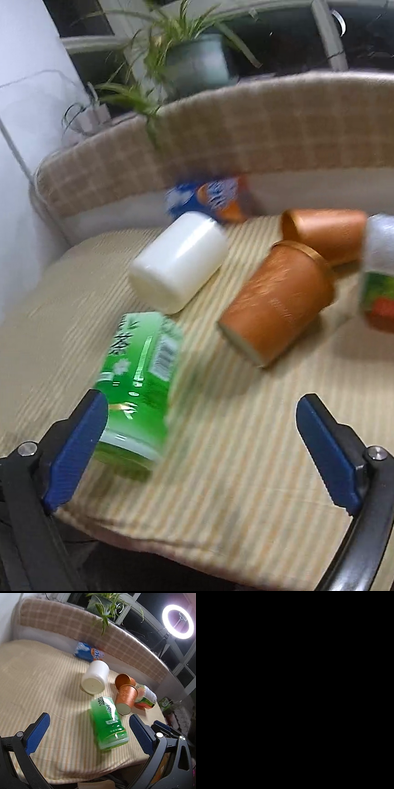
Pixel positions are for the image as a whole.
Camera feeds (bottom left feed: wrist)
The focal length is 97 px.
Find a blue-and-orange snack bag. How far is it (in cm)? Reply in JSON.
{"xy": [88, 653], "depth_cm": 38.0}
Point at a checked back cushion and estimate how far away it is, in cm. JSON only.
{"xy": [72, 625], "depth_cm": 33.5}
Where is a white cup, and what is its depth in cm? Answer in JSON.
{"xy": [95, 678], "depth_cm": 24.8}
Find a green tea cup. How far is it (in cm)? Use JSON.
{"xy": [108, 721], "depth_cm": 18.4}
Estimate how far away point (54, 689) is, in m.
0.244
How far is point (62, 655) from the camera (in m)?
0.370
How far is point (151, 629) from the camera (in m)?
0.962
